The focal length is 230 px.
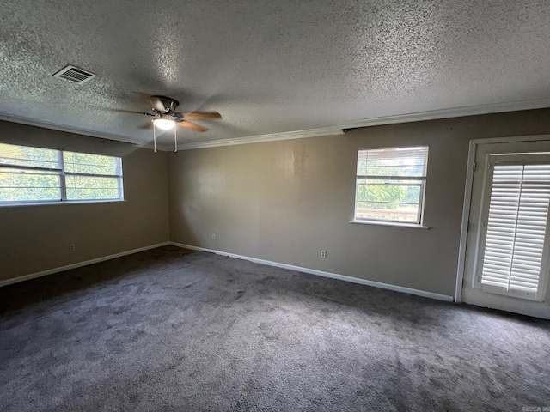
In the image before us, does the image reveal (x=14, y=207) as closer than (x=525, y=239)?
No

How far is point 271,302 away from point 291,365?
103cm

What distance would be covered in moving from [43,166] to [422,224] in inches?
224

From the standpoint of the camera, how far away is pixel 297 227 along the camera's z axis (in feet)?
13.0

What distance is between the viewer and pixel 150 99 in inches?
94.2

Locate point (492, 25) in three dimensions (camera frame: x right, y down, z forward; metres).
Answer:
(1.24, -1.03, 1.30)

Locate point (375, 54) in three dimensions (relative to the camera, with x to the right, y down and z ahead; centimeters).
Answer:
(70, -106, 160)

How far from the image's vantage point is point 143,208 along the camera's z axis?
5.02 metres

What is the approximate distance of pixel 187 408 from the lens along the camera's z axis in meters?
1.50

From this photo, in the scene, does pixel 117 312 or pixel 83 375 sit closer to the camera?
pixel 83 375

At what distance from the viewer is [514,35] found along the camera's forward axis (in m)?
1.38

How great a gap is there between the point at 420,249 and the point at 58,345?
13.5 feet

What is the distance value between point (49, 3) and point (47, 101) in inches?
77.8

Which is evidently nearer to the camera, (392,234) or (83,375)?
(83,375)

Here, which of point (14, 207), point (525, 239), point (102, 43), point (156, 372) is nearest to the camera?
point (102, 43)

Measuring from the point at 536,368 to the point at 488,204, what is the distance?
5.39ft

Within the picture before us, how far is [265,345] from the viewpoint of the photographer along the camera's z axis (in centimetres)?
211

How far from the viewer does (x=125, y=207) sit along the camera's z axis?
4.68m

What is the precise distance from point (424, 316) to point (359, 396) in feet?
4.99

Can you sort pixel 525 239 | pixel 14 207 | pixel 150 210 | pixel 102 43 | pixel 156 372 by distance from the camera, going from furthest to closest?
pixel 150 210
pixel 14 207
pixel 525 239
pixel 156 372
pixel 102 43

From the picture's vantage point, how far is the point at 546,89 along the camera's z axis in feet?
7.01

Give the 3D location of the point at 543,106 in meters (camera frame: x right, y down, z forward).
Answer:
(2.82, -1.04, 2.39)

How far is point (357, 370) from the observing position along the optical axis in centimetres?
183
